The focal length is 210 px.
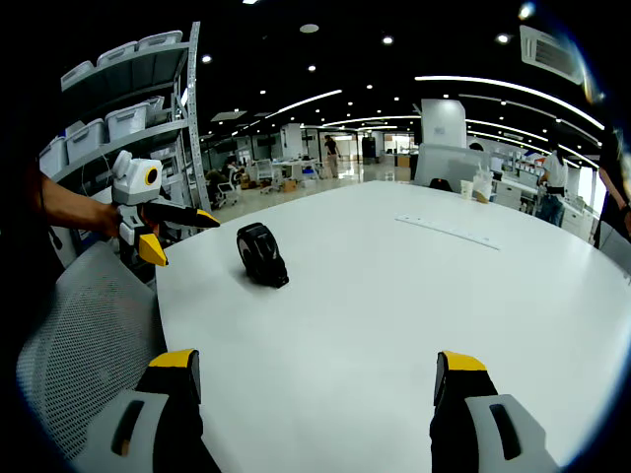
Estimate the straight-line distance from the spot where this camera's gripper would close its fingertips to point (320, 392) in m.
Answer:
0.07

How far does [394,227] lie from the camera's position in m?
0.48

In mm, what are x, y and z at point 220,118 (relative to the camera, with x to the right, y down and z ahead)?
(-2204, -2974, 3649)

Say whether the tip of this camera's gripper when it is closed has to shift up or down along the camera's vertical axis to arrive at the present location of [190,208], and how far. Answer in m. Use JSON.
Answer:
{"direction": "up", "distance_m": 0.130}

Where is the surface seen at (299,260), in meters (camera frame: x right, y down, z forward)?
(-0.034, 0.018, 0.371)

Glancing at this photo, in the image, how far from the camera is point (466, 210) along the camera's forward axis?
60.1cm

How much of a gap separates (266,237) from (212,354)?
179mm

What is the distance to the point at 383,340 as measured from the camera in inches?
8.00

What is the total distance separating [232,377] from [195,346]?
7.2 centimetres

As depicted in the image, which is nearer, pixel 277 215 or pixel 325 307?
pixel 325 307

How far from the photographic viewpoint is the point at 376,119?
4534 millimetres

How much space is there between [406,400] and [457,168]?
46.01 inches

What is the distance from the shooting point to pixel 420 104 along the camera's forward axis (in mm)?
3769

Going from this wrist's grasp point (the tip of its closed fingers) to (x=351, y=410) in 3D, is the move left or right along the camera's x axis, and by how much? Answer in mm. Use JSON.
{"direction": "right", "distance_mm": 24}

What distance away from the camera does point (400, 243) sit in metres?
0.40

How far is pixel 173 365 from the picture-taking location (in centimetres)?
7.5

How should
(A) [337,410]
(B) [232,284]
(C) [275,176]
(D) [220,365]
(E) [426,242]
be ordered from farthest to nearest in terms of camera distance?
1. (C) [275,176]
2. (E) [426,242]
3. (B) [232,284]
4. (D) [220,365]
5. (A) [337,410]

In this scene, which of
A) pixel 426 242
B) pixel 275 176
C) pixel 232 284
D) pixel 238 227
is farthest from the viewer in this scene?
pixel 275 176

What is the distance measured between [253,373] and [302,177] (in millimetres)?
4659

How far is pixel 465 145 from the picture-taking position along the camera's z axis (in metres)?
3.63

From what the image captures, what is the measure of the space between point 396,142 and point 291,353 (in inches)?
224.42

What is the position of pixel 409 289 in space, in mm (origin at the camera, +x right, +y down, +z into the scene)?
(131, 56, 275)

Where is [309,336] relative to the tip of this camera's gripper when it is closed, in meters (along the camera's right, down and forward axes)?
(-0.014, 0.034, 0.092)

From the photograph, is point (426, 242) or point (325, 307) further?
point (426, 242)

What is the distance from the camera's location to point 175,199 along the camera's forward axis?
3.123 ft

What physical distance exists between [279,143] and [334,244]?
552.5 cm

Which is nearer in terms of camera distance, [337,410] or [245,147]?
[337,410]
